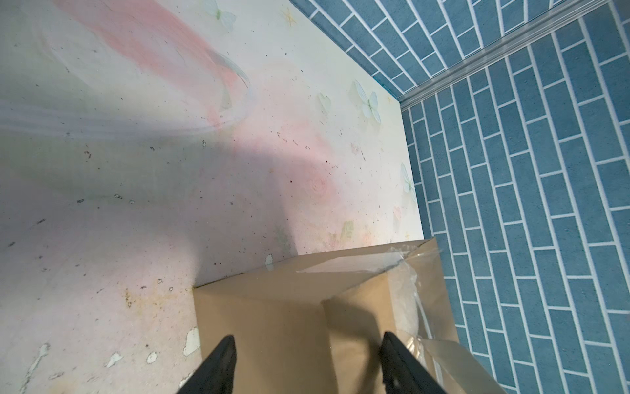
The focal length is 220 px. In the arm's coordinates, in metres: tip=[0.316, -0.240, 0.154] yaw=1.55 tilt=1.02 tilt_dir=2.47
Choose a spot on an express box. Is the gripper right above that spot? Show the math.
Express box: at (272, 324)
Going straight down, the gripper lands at: (304, 343)
Error right in the picture ≈ -0.004 m
Error up in the picture ≈ 0.005 m
Picture right, in the arm's axes = (cos(yaw), sin(yaw)) = (cos(1.55), sin(1.55)) = (0.021, 1.000)
Picture up, in the arm's axes = (-sin(yaw), cos(yaw)) = (-1.000, 0.021)
Move = error right × picture right + error up × picture up = -0.004 × (0.021, 1.000) + 0.005 × (-1.000, 0.021) = (-0.005, -0.004) m
Goal = tip + move = (0.316, -0.240) + (-0.005, -0.004) = (0.311, -0.244) m
Length of the move = √((-0.005)² + (-0.004)²) = 0.006 m
Lined up (within 0.02 m)? 0.006 < 0.02, so yes
